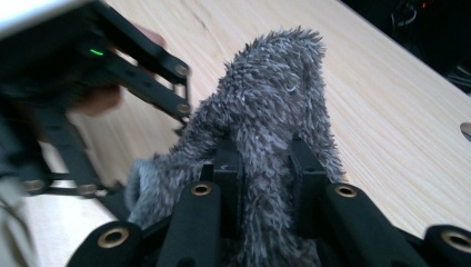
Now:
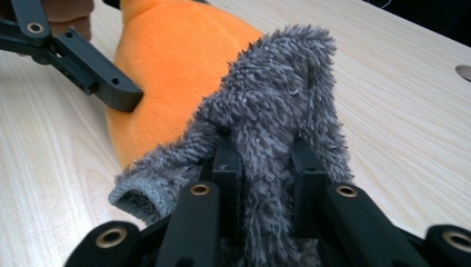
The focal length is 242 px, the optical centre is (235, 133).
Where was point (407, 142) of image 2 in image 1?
[401, 199]
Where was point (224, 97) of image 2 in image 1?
moved
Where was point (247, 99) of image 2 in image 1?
moved
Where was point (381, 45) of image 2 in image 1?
[396, 90]
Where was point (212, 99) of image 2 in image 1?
moved
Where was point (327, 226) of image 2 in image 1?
on the gripper
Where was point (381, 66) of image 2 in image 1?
[392, 114]
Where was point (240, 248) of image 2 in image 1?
moved
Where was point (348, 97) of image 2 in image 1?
[356, 145]
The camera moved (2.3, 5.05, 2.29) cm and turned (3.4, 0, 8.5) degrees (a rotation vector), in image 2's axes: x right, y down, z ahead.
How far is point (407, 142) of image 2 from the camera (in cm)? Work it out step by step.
Match in image 1: (401, 199)
Lens distortion: small
Corrected for the turn = (401, 199) rotated by (-3.4, 0, -8.5) degrees = (413, 189)
Disparity in y = 189 - 142 = 47 px
Pixels from centre = 189 - 133 = 56 px
Depth = (focal length * move down - pixels from centre * move ahead) / disparity = (242 * 5.05 - 56 * 2.29) / 47 = (1222.1 - 128.24) / 47 = 1093.86 / 47 = 23.3 cm
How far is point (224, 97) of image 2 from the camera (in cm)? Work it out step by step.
Match in image 1: it moved, so can't triangulate
Depth by eye ≈ 8.5 cm
